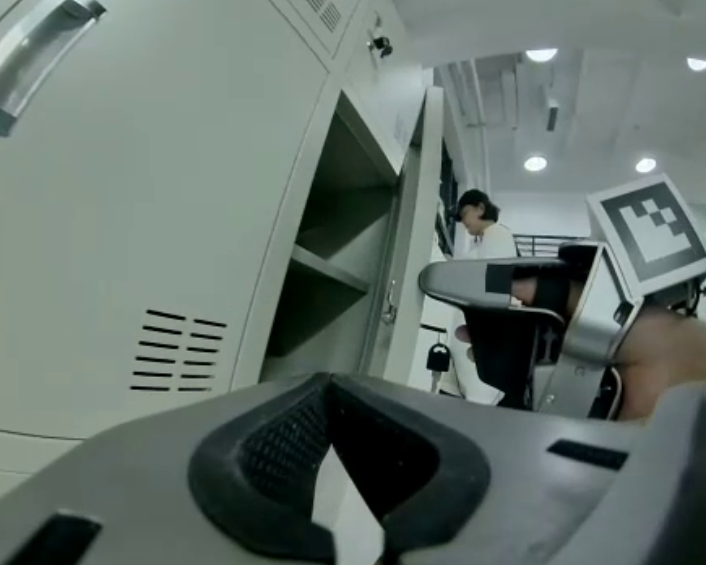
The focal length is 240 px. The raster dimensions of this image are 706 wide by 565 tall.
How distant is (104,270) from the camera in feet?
0.34

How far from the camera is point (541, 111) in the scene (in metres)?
3.49

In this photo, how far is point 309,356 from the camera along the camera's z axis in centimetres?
55.1

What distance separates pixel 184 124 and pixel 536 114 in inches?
237.06

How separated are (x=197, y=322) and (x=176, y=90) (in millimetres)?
173

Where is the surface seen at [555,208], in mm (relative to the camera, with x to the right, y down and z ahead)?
(5323, -1767, 5278)

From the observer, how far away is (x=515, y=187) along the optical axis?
5716mm

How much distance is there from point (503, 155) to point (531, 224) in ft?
6.41

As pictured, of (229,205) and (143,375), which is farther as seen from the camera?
(229,205)

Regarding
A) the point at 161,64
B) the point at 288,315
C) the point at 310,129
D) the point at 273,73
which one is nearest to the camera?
the point at 161,64

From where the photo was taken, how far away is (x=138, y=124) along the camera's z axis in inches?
4.02

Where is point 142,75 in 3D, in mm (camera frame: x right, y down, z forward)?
(-136, -133, 92)

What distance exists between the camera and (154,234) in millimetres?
129

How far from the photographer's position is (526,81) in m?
3.05

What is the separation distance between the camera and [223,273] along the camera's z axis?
0.18 m

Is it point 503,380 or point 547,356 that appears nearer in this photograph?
point 547,356

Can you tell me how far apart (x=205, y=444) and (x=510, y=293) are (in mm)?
166

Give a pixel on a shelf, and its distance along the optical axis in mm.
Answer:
(330, 271), 392 mm
